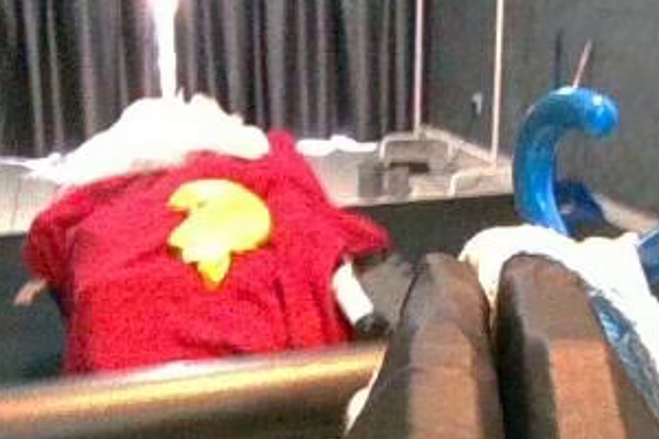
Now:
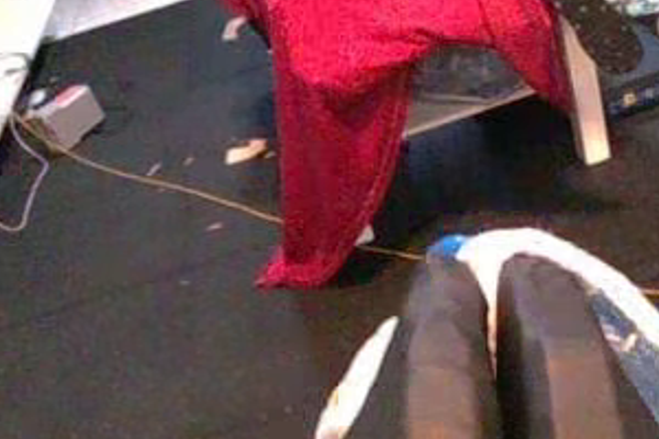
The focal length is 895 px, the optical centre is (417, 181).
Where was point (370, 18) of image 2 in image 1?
[178, 320]
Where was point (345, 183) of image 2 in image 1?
out of view
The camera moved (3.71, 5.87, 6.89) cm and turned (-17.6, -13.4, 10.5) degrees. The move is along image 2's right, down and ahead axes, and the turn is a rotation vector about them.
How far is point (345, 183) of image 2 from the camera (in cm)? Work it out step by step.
In image 1: out of view, so can't triangulate
Depth by eye ≈ 132.3 cm
